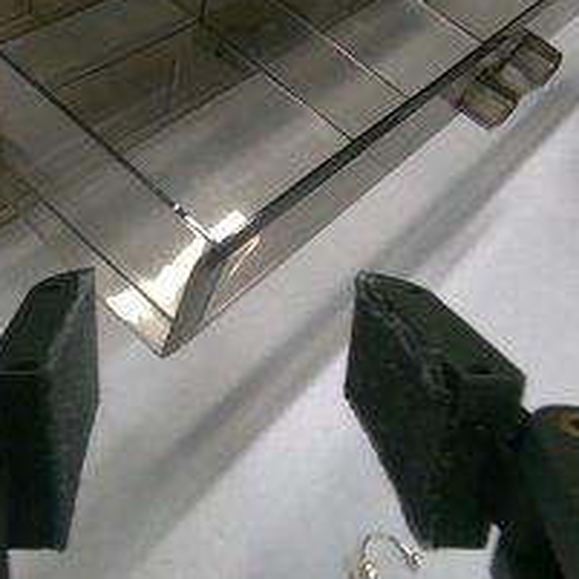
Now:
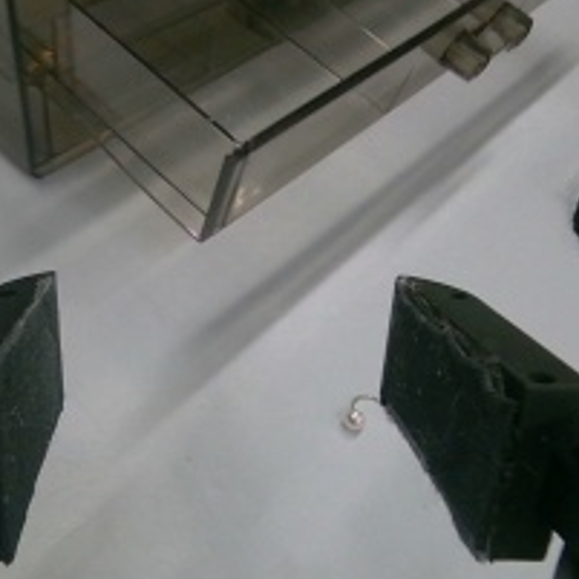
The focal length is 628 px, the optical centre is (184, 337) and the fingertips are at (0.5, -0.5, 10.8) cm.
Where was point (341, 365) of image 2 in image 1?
[345, 492]
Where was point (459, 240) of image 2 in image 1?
[476, 314]
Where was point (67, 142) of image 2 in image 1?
out of view
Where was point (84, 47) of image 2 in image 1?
[4, 93]
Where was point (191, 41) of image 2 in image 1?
[150, 74]
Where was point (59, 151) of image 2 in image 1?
out of view
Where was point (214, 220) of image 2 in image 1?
[181, 333]
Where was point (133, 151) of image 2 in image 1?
[64, 221]
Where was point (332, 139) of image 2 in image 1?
[331, 211]
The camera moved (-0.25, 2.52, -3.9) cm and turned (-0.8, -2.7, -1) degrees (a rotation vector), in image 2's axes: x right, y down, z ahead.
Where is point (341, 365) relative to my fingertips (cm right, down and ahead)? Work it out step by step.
Same point in image 1: (345, 492)
Lens distortion: small
Corrected for the turn = (345, 492) rotated by (0.8, 2.7, 1) degrees = (374, 488)
Shift in y = 488 - 365 = 123 px
Pixels from centre = 488 - 337 = 151 px
Depth = (focal length * move down - pixels from centre * move ahead) / shift = (628 * 2.52 - 151 * (-3.9)) / 123 = (1582.56 - (-588.9)) / 123 = 2171.46 / 123 = 17.7 cm
Right of the camera = (x - centre x) * depth / focal length = (341 - 184) * 17.7 / 628 = 4.4 cm
Down from the camera = (y - centre y) * depth / focal length = (365 - 337) * 17.7 / 628 = 0.8 cm
Offset = (right, down, depth) - fingertips = (4.4, 0.8, 17.7) - (0.5, -0.5, 10.8) = (3.9, 1.3, 6.9) cm
If I closed now, would that point be between the fingertips? no
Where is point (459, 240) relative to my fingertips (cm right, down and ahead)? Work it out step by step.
Same point in image 1: (476, 314)
Lens distortion: small
Corrected for the turn = (476, 314) rotated by (0.8, 2.7, 1) degrees = (513, 310)
Shift in y = 310 - 240 = 70 px
Pixels from centre = 310 - 337 = -27 px
Depth = (focal length * move down - pixels from centre * move ahead) / shift = (628 * 2.52 - (-27) * (-3.9)) / 70 = (1582.56 - 105.3) / 70 = 1477.26 / 70 = 21.1 cm
Right of the camera = (x - centre x) * depth / focal length = (459 - 184) * 21.1 / 628 = 9.2 cm
Down from the camera = (y - centre y) * depth / focal length = (240 - 337) * 21.1 / 628 = -3.3 cm
Offset = (right, down, depth) - fingertips = (9.2, -3.3, 21.1) - (0.5, -0.5, 10.8) = (8.7, -2.8, 10.3) cm
If I closed now, would that point be between the fingertips? no
